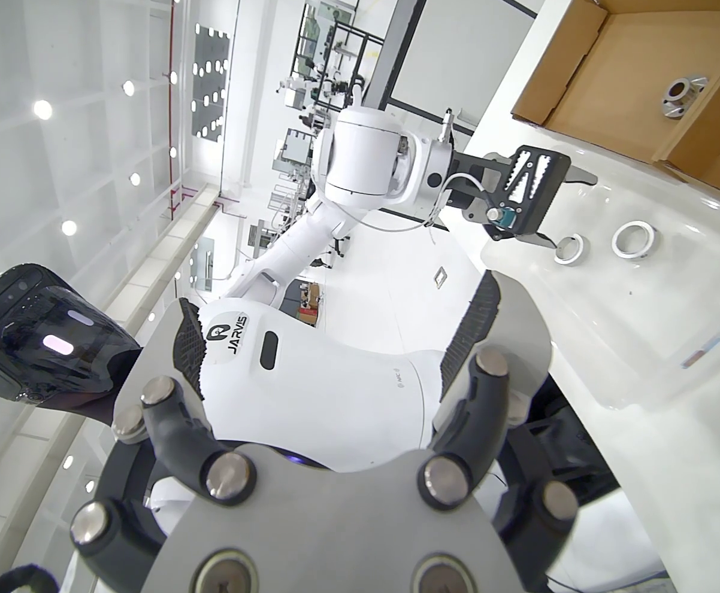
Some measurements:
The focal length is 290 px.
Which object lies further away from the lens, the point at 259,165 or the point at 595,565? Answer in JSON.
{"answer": "point at 259,165"}
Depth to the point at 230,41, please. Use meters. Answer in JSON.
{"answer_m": 4.17}
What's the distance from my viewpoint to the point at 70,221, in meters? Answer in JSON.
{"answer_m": 3.32}
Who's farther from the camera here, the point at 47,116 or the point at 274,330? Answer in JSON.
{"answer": "point at 47,116"}
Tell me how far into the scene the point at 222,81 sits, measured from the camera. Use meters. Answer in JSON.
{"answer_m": 4.57}
